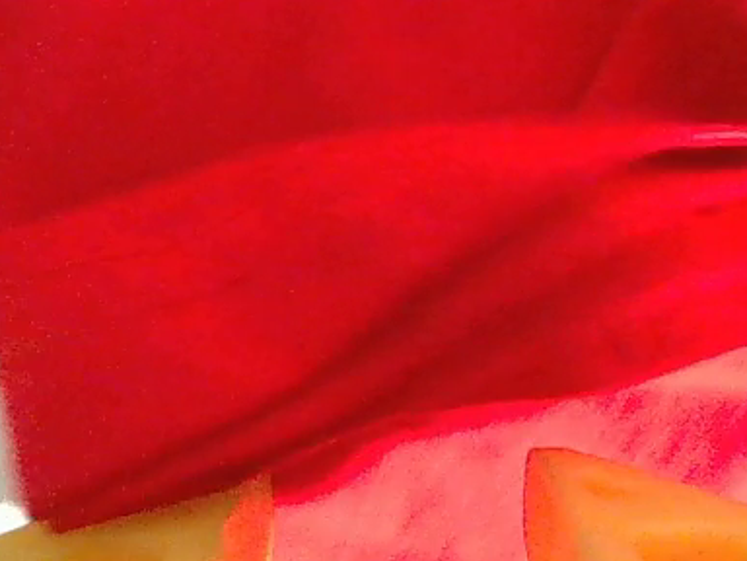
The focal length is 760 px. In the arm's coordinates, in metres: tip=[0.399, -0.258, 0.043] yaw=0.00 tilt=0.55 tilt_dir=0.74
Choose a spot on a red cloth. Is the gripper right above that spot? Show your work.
Red cloth: at (360, 86)
Going straight down, the gripper lands at: (359, 443)
Gap right in the image: about 0.002 m
Gap up in the image: about 0.050 m
Image right, in the arm's axes = (cos(yaw), sin(yaw)) = (cos(0.00), sin(0.00)) = (1.000, 0.000)
Image up, in the arm's axes = (-sin(yaw), cos(yaw)) = (0.000, 1.000)
Move = gap right * image right + gap up * image up = 0.002 * (1.000, 0.000) + 0.050 * (0.000, 1.000) = (0.002, 0.050) m
Target = tip + move = (0.399, -0.258) + (0.002, 0.050) = (0.401, -0.208) m
Length of the move = sqrt(0.002^2 + 0.050^2) = 0.050 m
Lined up (within 0.02 m)? 0.050 >= 0.02, so no
